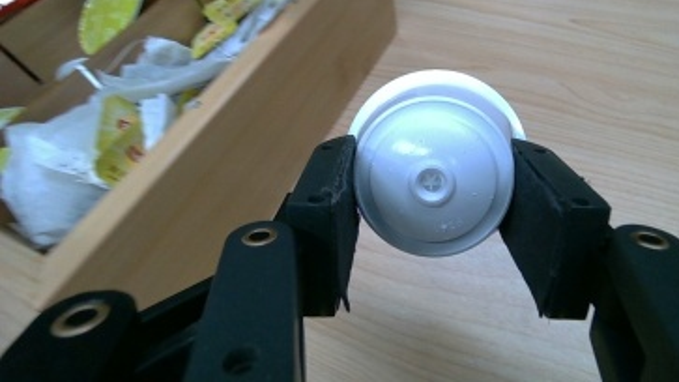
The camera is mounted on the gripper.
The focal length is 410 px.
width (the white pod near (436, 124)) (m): 0.036
